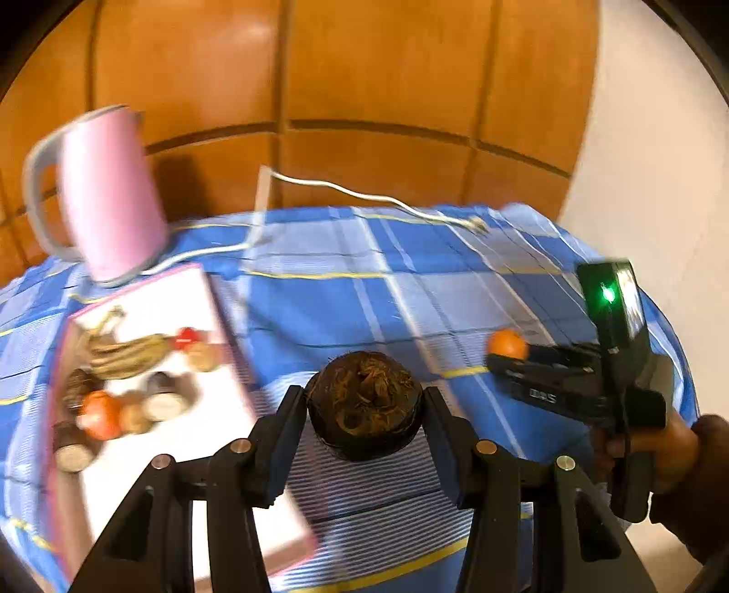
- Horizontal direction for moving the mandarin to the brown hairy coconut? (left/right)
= left
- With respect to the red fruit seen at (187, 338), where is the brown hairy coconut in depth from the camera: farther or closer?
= closer
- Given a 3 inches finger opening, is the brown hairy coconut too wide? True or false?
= false
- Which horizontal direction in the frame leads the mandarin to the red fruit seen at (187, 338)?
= left
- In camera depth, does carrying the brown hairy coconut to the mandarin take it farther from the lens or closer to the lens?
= farther
